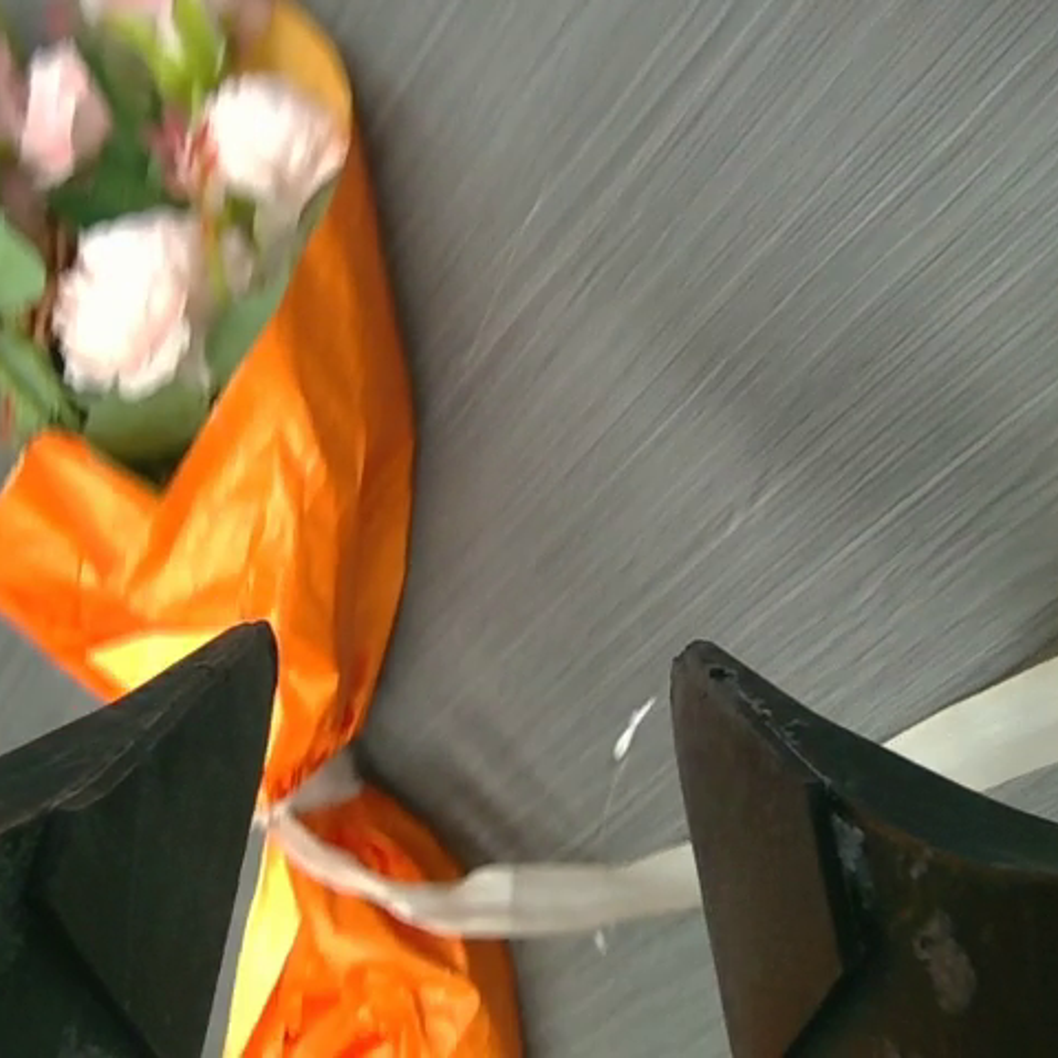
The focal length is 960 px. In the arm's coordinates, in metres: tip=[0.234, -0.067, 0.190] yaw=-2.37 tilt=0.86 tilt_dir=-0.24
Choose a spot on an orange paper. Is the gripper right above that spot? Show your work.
Orange paper: pixel (122, 571)
Spot straight below the gripper: (776, 501)
Error right in the image ~ -0.171 m
Error up in the image ~ -0.022 m
Image right, in the arm's axes = (cos(yaw), sin(yaw)) = (cos(-2.37), sin(-2.37)) = (-0.717, -0.697)
Image up, in the arm's axes = (-sin(yaw), cos(yaw)) = (0.697, -0.717)
Move = error right * image right + error up * image up = -0.171 * (-0.717, -0.697) + (-0.022) * (0.697, -0.717) = (0.107, 0.135) m
New position = tip + move = (0.234, -0.067) + (0.107, 0.135) = (0.341, 0.068) m
Distance to move = sqrt(0.107**2 + 0.135**2) = 0.172 m
Lined up (within 0.02 m)? 0.172 >= 0.02, so no
